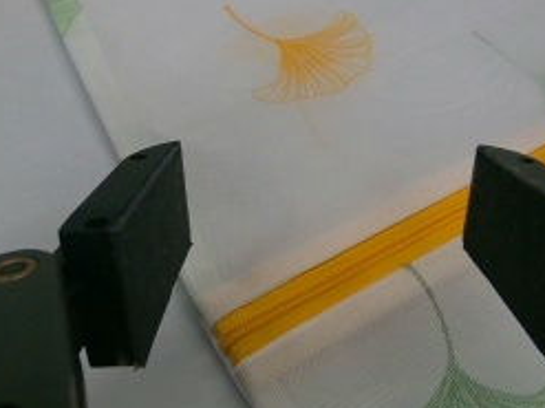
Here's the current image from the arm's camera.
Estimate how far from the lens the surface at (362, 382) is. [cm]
12.0
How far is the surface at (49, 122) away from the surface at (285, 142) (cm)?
7.8
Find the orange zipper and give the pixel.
(402, 245)
